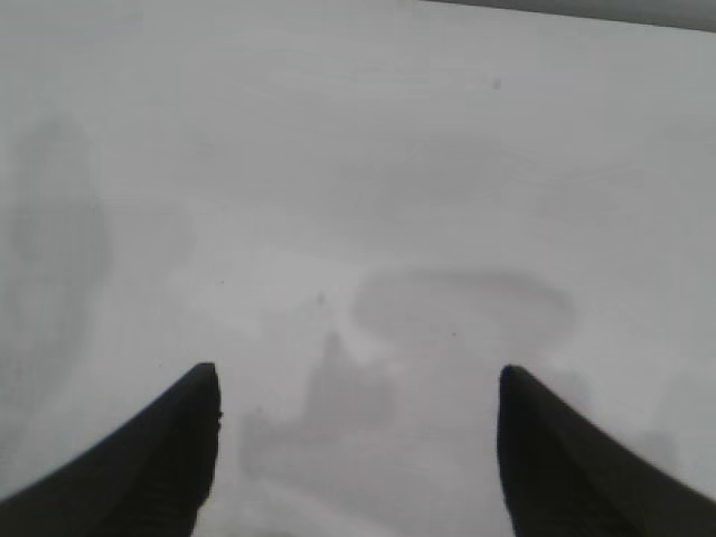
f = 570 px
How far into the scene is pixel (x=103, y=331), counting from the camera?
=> 25.2 centimetres
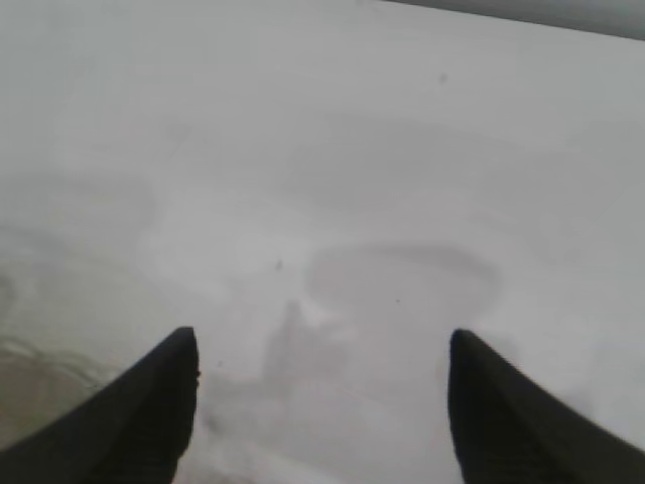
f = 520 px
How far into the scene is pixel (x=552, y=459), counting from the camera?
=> 7.3 centimetres
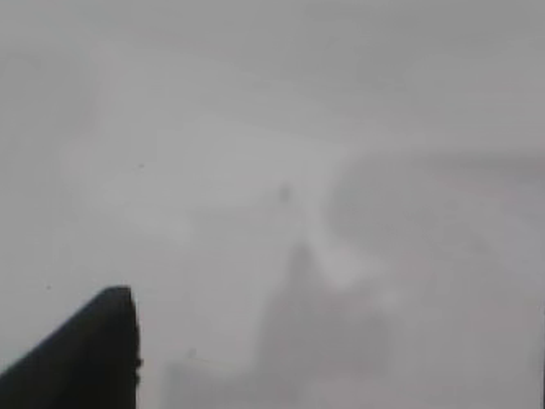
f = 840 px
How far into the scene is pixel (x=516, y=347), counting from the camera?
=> 21.9 centimetres
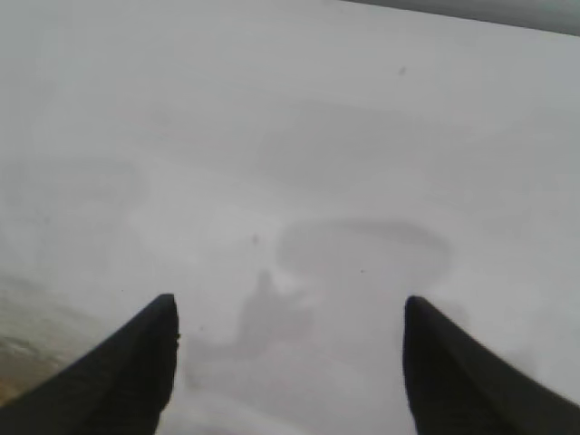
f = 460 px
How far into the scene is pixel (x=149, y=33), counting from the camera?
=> 27.1 centimetres
